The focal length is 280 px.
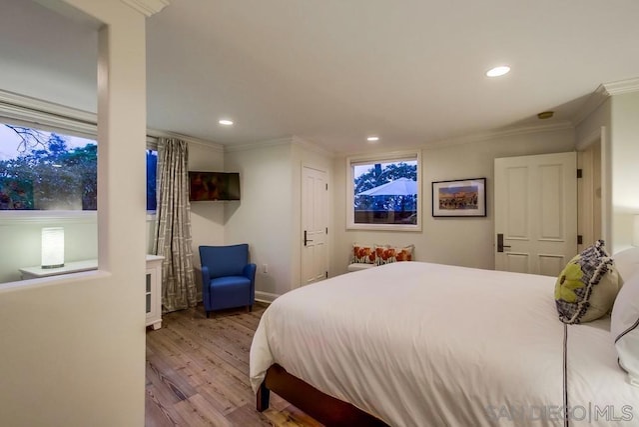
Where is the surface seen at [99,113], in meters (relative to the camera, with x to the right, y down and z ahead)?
(-1.00, -0.45, 1.29)

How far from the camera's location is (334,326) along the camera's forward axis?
1488 mm

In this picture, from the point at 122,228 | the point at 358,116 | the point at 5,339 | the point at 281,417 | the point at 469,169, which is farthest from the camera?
the point at 469,169

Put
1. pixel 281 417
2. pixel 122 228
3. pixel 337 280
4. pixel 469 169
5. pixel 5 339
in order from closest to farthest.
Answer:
pixel 5 339 < pixel 122 228 < pixel 281 417 < pixel 337 280 < pixel 469 169

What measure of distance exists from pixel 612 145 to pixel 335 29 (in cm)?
252

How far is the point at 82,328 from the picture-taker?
1180mm

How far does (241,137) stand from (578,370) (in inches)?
156

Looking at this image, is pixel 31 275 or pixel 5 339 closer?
pixel 5 339

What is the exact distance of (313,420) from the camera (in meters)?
1.75

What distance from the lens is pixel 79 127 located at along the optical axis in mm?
3064

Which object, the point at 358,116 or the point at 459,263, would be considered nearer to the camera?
the point at 358,116

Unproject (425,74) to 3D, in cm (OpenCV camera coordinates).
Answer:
(81, -105, 216)

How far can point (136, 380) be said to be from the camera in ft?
4.47

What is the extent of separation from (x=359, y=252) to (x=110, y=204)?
12.3ft

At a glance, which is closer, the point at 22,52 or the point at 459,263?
the point at 22,52

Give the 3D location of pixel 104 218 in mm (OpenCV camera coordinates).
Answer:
(-963, 22, 1272)

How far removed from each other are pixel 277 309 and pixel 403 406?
863mm

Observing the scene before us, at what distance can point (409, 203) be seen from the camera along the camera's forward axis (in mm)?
4496

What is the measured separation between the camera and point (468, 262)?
3932 millimetres

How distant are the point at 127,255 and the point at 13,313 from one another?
405mm

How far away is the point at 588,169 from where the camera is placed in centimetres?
319

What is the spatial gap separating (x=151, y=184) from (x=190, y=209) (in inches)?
22.8

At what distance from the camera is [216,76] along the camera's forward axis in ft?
7.27
